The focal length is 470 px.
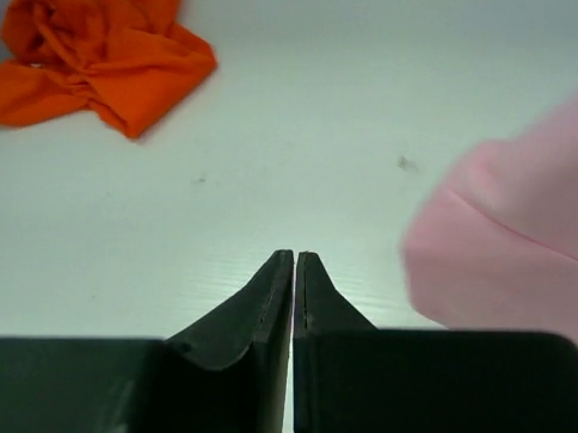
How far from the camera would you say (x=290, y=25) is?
54.1cm

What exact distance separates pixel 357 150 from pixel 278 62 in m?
0.15

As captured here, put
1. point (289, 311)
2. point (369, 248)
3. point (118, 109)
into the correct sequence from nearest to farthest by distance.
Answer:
point (289, 311) < point (369, 248) < point (118, 109)

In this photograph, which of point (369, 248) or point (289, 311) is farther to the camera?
point (369, 248)

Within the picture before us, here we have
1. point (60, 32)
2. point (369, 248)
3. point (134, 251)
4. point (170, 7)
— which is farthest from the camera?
point (170, 7)

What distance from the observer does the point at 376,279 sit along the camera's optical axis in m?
0.37

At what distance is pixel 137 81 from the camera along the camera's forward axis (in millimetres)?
488

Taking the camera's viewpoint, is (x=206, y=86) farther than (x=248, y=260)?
Yes

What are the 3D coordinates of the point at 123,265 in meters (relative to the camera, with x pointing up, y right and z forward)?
(-0.043, -0.147, 0.422)

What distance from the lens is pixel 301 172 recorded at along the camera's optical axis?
1.427ft

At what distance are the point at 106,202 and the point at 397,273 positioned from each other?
28.5cm

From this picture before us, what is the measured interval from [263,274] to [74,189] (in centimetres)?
41.8

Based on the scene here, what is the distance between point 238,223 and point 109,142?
18.7cm

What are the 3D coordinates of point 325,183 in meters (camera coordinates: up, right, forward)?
(0.030, 0.033, 0.424)

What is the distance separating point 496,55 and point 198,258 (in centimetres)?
35.5

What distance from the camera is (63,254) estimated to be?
0.44 m

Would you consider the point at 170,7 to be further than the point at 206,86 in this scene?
Yes

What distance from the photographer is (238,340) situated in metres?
0.08

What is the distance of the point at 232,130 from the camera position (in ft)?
1.56

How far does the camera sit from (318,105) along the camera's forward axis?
471mm

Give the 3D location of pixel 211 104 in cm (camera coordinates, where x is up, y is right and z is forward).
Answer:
(12.0, -8.2, 50.0)

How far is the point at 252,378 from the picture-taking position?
2.26 inches

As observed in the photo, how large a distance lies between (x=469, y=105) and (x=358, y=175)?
13.1cm
